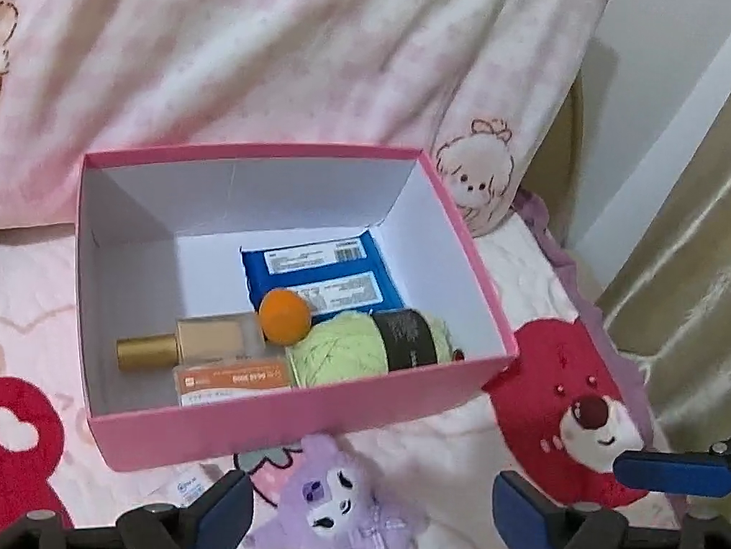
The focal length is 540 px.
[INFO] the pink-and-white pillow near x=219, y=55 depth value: 348 millimeters
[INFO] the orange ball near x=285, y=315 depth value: 400 millimeters
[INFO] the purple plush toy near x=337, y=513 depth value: 348 millimeters
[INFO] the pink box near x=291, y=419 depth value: 346 millimeters
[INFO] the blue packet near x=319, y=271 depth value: 462 millimeters
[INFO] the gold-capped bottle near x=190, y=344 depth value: 376 millimeters
